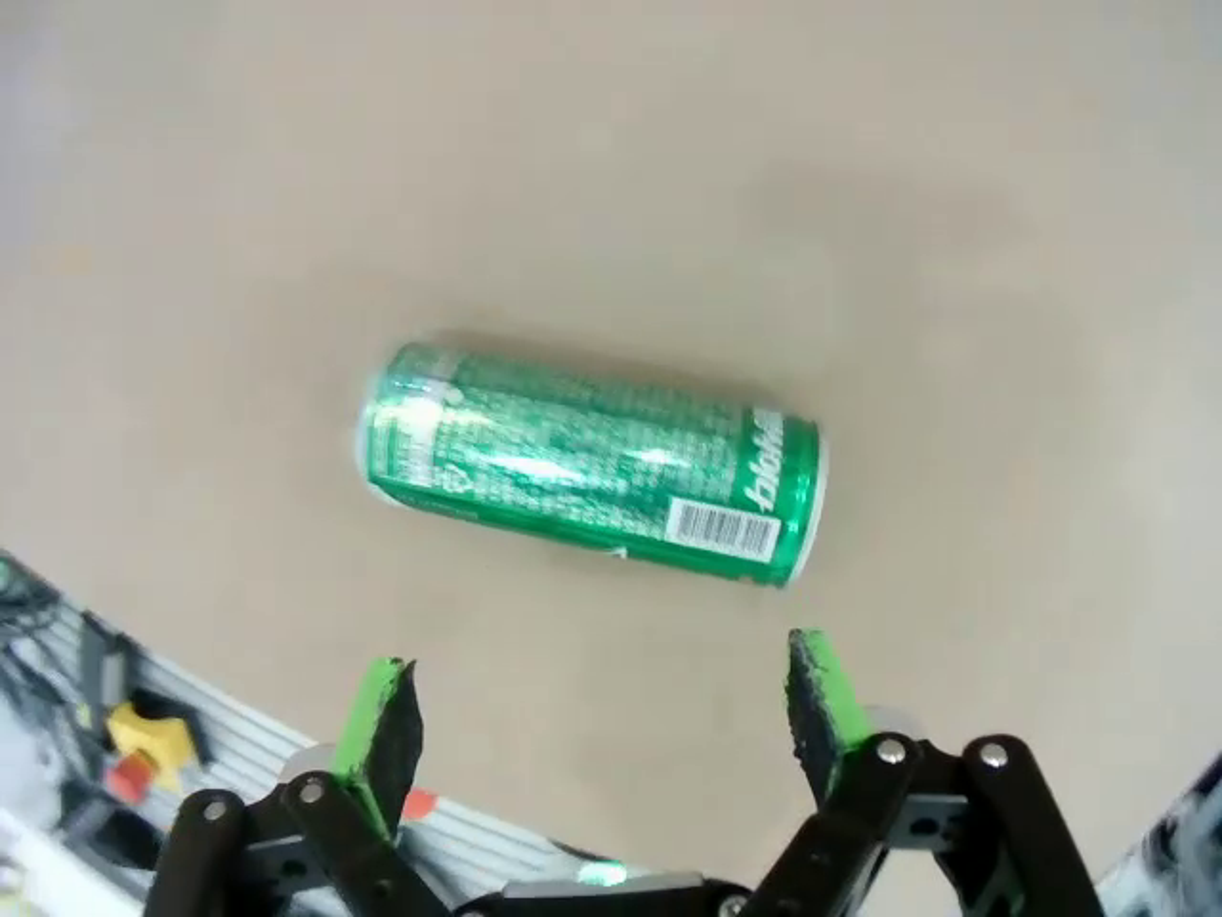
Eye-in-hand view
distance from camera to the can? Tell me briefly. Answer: Depth: 18.4 cm.
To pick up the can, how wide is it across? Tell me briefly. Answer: 5.0 cm
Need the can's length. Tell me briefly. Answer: Probably 13.1 cm.
